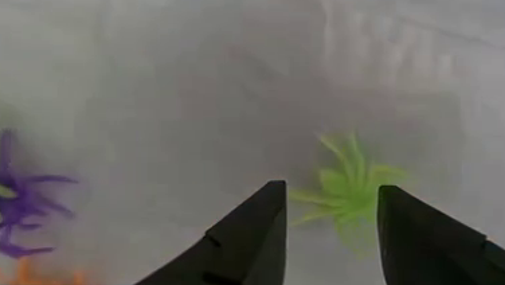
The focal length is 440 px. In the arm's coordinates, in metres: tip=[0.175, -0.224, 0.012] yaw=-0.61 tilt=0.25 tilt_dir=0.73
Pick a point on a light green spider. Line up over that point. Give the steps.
Light green spider: pixel (345, 187)
Where the gripper would land: (336, 195)
Offset right in the picture ≈ 0.002 m
Offset up in the picture ≈ 0.002 m
Picture right, in the arm's axes = (cos(yaw), sin(yaw)) = (cos(-0.61), sin(-0.61)) = (0.820, -0.573)
Picture up, in the arm's axes = (-sin(yaw), cos(yaw)) = (0.573, 0.820)
Move = offset right * picture right + offset up * picture up = 0.002 * (0.820, -0.573) + 0.002 * (0.573, 0.820) = (0.003, 0.000) m
Goal = tip + move = (0.175, -0.224) + (0.003, 0.000) = (0.178, -0.224) m
Distance to move = sqrt(0.003^2 + 0.000^2) = 0.003 m
Lined up to begin with (within 0.02 m)? 0.003 < 0.02, so yes
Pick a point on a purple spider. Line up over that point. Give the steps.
Purple spider: pixel (11, 203)
Where the gripper would land: (336, 195)
Offset right in the picture ≈ -0.082 m
Offset up in the picture ≈ -0.001 m
Picture right, in the arm's axes = (cos(yaw), sin(yaw)) = (cos(-0.61), sin(-0.61)) = (0.820, -0.573)
Picture up, in the arm's axes = (-sin(yaw), cos(yaw)) = (0.573, 0.820)
Move = offset right * picture right + offset up * picture up = -0.082 * (0.820, -0.573) + (-0.001) * (0.573, 0.820) = (-0.068, 0.046) m
Goal = tip + move = (0.175, -0.224) + (-0.068, 0.046) = (0.107, -0.178) m
Distance to move = sqrt((-0.068)^2 + 0.046^2) = 0.082 m
Lined up to begin with (within 0.02 m)? 0.082 >= 0.02, so no
